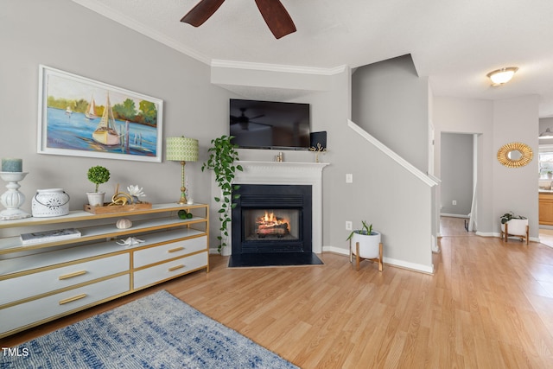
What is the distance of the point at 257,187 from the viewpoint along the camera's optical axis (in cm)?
306

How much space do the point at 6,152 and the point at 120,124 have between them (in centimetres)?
79

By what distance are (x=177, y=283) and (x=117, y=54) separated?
230 cm

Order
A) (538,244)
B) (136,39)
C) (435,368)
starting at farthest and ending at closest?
(538,244), (136,39), (435,368)

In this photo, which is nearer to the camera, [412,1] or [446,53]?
[412,1]

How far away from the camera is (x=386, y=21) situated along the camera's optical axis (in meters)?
2.14

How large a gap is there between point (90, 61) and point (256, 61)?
1774 mm

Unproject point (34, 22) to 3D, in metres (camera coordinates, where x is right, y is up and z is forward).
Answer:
(-1.87, 1.25, 1.73)

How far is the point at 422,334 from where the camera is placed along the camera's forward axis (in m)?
1.50

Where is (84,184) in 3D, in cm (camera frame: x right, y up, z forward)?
(-171, 0, 199)

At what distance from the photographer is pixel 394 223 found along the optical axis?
8.85 ft

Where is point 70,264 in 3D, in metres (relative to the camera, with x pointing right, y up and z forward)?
(-1.46, -0.57, 1.59)

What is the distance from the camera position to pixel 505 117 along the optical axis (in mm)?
4008

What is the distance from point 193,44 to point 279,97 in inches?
51.2

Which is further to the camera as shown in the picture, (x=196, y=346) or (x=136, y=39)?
(x=136, y=39)

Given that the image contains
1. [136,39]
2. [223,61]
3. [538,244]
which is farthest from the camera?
[538,244]

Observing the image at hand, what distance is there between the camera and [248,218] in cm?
318

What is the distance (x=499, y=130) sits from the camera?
4.03 meters

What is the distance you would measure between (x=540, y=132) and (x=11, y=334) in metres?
9.12

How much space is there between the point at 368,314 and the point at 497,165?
426cm

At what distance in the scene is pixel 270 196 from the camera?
122 inches

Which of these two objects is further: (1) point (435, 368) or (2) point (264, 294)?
(2) point (264, 294)

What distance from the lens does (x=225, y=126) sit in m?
3.14
